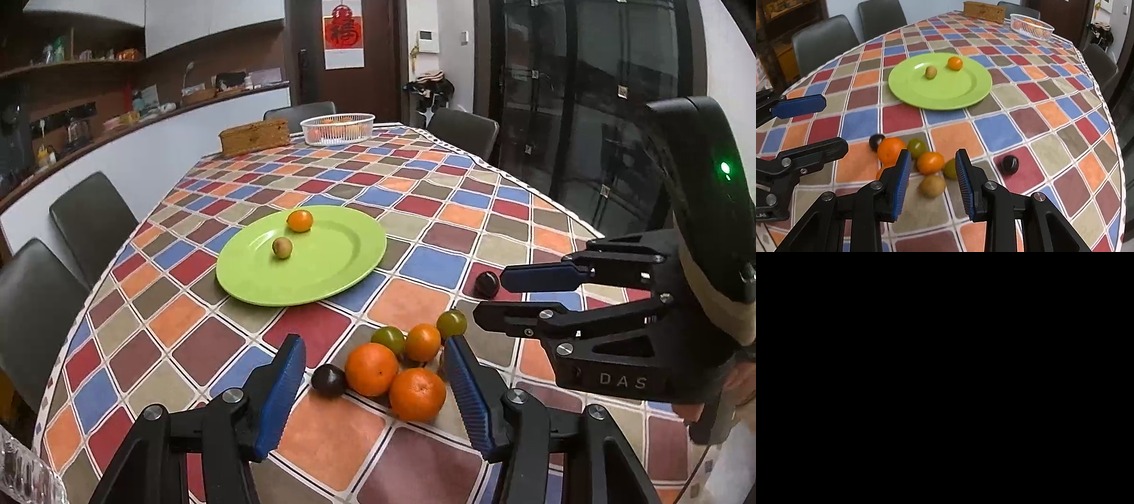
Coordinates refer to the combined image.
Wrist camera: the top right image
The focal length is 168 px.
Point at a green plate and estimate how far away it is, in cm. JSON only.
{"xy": [957, 98], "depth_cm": 30.3}
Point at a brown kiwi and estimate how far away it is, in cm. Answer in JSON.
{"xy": [933, 186], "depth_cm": 17.6}
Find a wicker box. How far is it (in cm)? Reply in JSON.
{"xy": [984, 9], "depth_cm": 82.7}
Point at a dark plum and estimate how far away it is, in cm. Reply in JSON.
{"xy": [876, 141], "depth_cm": 22.5}
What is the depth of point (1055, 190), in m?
0.174
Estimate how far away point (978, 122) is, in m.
0.275
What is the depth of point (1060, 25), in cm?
155.7
